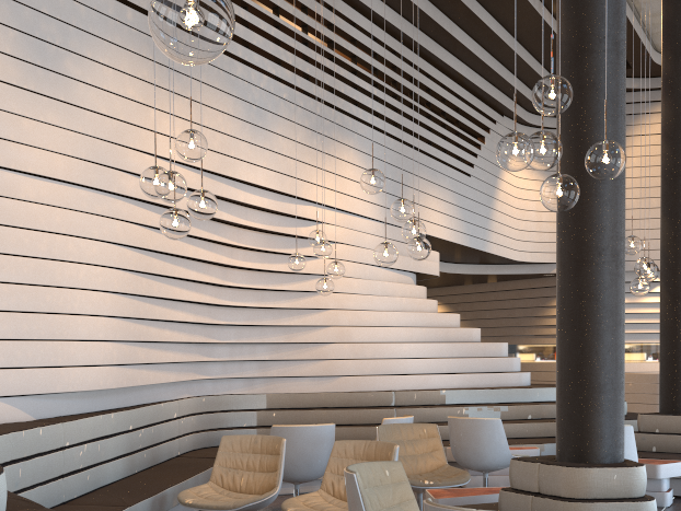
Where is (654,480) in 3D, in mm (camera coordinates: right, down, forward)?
(2679, 1923, 8189)

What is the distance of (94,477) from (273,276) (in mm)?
3690

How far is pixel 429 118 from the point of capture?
1347 cm

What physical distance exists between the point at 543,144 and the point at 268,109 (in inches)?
209

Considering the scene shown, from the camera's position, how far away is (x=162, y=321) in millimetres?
8469

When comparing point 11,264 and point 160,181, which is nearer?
point 160,181

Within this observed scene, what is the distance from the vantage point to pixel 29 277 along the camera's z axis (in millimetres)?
6229

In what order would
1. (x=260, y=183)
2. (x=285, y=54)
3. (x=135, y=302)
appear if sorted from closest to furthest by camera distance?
(x=135, y=302) < (x=260, y=183) < (x=285, y=54)

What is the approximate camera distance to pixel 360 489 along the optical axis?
4.60m

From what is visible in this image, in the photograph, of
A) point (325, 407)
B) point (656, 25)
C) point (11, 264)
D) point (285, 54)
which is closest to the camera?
point (11, 264)

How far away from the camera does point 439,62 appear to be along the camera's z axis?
13604mm

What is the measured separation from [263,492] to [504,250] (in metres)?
10.5

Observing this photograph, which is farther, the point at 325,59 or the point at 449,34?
the point at 449,34

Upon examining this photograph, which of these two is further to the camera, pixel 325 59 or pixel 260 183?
pixel 325 59

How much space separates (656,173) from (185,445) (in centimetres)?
1124

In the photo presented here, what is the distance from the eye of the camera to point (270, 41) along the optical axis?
9.62m

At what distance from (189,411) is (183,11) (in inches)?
305

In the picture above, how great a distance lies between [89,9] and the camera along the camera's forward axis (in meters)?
7.01

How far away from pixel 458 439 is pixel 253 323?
2.53 metres

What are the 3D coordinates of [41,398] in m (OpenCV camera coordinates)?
(-2.01, 0.95, 6.34)

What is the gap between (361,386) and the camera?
34.4 feet

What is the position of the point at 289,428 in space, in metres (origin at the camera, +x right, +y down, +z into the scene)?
(-0.41, 1.38, 7.60)

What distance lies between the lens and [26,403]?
6.17 m
